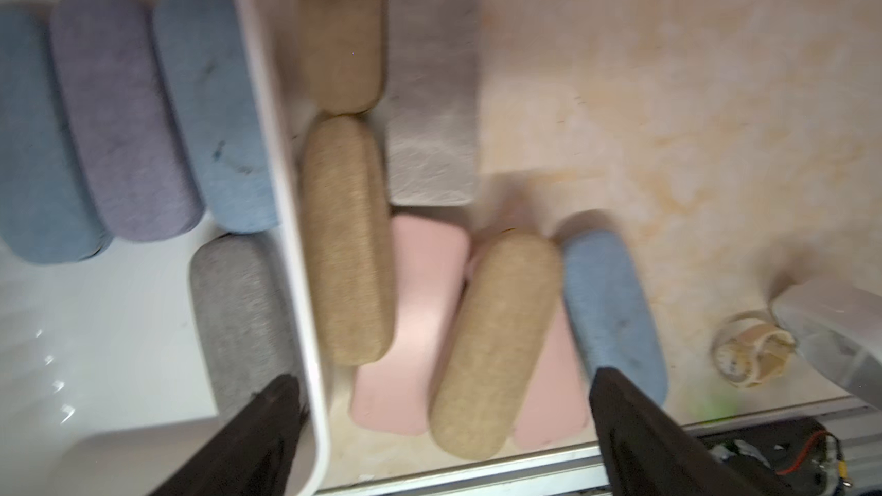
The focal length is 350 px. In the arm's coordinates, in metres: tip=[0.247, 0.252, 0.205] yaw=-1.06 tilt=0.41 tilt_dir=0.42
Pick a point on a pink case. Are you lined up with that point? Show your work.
Pink case: at (390, 395)
Spot straight below the gripper: (436, 263)
Error right in the picture ≈ -0.036 m
Error up in the picture ≈ -0.098 m
Picture right, in the arm's axes = (cos(yaw), sin(yaw)) = (cos(-1.06), sin(-1.06)) = (0.489, -0.872)
Picture up, in the arm's axes = (-sin(yaw), cos(yaw)) = (0.872, 0.489)
Move = error right · picture right + error up · picture up = -0.036 · (0.489, -0.872) + (-0.098) · (0.872, 0.489) = (-0.103, -0.017) m
New position = tip + move = (0.247, 0.252) + (-0.103, -0.017) = (0.144, 0.235) m
Distance to move = √((-0.103)² + (-0.017)²) = 0.104 m
Lined up (within 0.02 m)? 0.104 ≥ 0.02, so no
